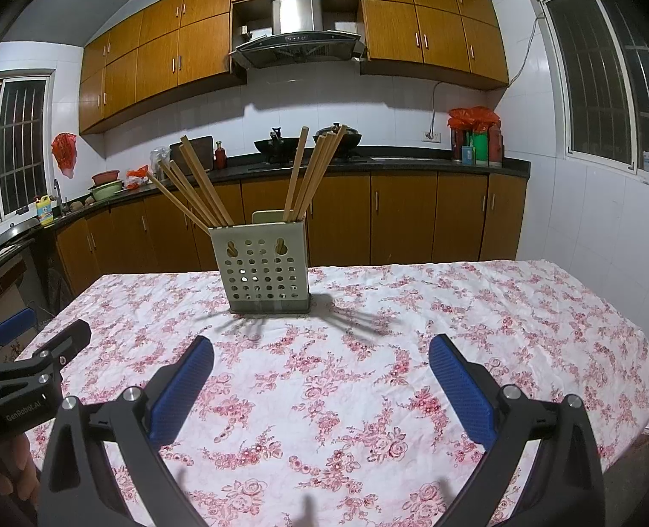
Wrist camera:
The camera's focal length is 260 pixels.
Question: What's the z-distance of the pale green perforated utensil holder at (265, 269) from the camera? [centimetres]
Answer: 36.4 cm.

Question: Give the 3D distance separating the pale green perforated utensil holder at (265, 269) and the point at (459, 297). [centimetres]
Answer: 32.2 cm.

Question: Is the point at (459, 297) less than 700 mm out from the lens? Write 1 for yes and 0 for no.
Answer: 1

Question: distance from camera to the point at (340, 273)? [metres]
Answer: 0.505 m.

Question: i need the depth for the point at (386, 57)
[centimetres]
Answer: 127.7 cm.

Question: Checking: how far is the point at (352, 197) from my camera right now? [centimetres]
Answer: 148.0 cm.

